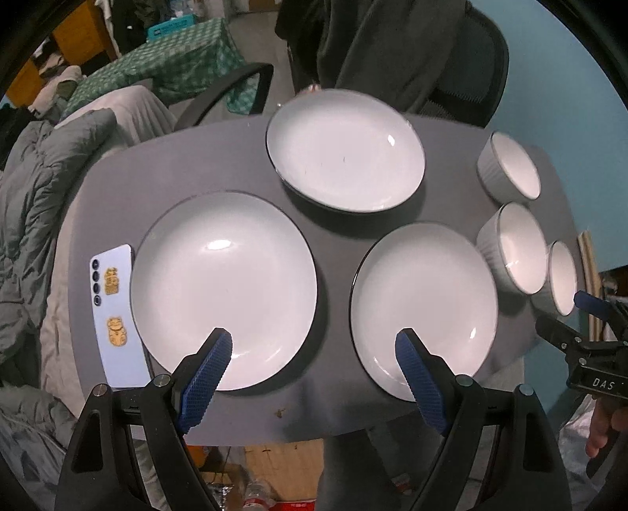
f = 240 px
Input: I want the one farther from the camera, the pale blue phone at (112,314) or the grey table at (188,164). Answer in a sentence.
Output: The grey table is farther.
Input: Estimate how far the pale blue phone at (112,314) lies from the grey table at (188,164) in the physical scene. Round it. Tell me briefly.
Output: Roughly 19 centimeters.
Input: Please tell me the depth of the point at (335,136) as seen from the camera. Round it. Tell me briefly.
Output: Estimated at 25 centimeters.
Input: Order the point at (335,220) and the point at (198,89) by distance to the camera: which is closest? Answer in a sentence.
Output: The point at (335,220) is the nearer one.
Input: Hey, which is nearer the camera, the point at (313,418) or the point at (272,178)? Tell me briefly.
Output: Should be the point at (313,418).
Input: does the point at (326,313) exceed 28 centimeters in distance from the camera
Write 1 for yes and 0 for no.
Output: 0
Input: What is the direct line distance between the point at (326,313) and the point at (313,418)? Round it. Answer in a sentence.
Output: The distance is about 10 centimeters.
